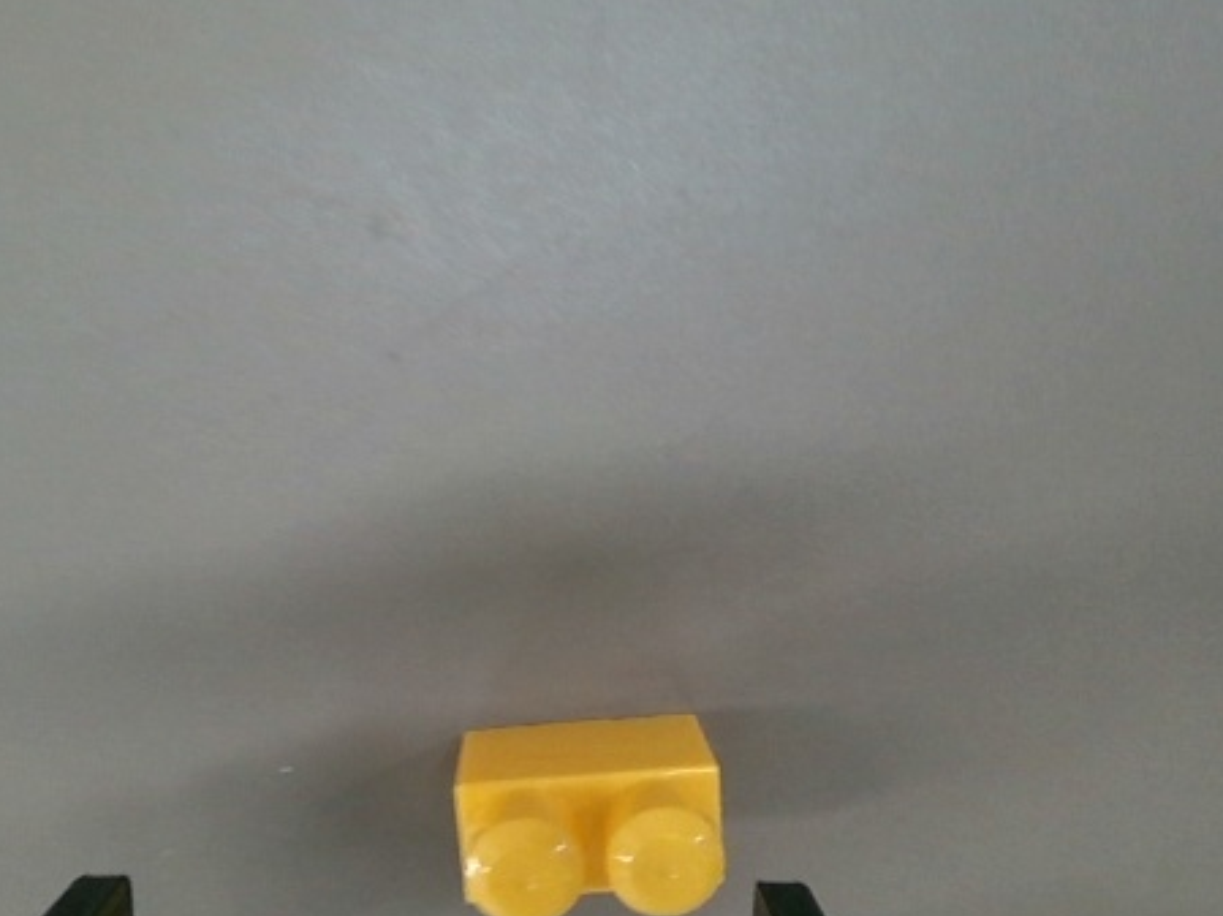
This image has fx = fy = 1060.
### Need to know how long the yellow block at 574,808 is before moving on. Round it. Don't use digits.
six centimetres

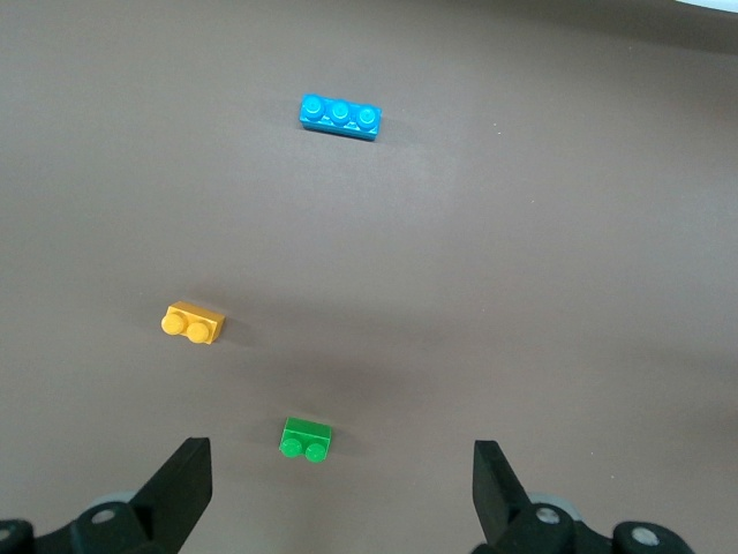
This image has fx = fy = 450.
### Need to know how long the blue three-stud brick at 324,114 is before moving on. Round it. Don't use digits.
nine centimetres

